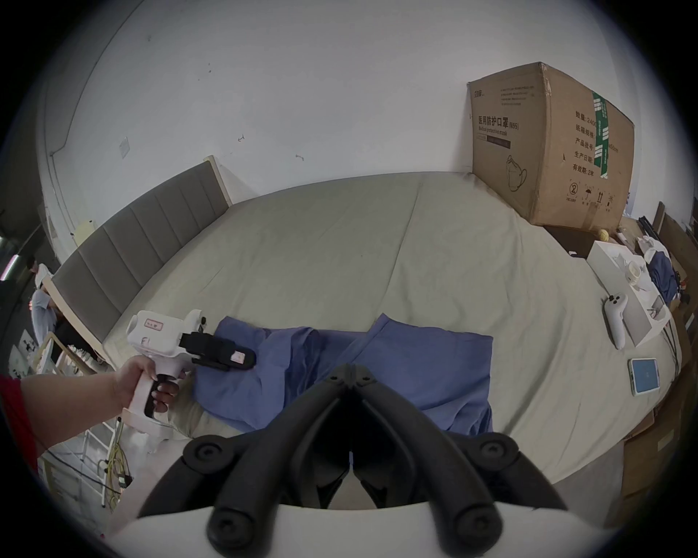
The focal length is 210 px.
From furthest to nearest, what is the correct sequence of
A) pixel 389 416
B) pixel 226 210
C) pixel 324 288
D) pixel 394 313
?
pixel 226 210 → pixel 324 288 → pixel 394 313 → pixel 389 416

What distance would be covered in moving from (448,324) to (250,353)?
301 millimetres

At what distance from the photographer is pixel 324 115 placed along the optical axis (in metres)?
0.833

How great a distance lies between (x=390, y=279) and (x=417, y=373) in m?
0.195

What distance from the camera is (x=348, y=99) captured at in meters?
0.761

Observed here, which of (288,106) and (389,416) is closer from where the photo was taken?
(389,416)

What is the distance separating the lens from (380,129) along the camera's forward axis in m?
0.850

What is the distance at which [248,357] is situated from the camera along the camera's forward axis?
269 mm

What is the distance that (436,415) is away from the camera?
0.586ft

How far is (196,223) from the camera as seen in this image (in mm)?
941

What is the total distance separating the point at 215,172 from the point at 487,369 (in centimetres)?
157.0

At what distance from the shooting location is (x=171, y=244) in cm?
78.2

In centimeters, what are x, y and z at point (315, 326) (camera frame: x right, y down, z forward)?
(-5.4, 7.7, 32.8)

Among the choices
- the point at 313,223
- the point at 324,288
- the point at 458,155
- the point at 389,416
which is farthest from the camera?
the point at 458,155

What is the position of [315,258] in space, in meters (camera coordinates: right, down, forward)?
(-0.078, -0.049, 0.476)

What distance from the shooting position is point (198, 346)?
0.238m

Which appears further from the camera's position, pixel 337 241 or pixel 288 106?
pixel 288 106

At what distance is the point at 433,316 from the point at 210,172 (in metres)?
1.433

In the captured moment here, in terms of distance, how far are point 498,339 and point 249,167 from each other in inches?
55.08

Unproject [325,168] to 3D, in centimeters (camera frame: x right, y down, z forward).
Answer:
(-12.5, -61.4, 103.1)

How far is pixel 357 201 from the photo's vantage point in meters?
0.715

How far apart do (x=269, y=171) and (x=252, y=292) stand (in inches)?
38.40
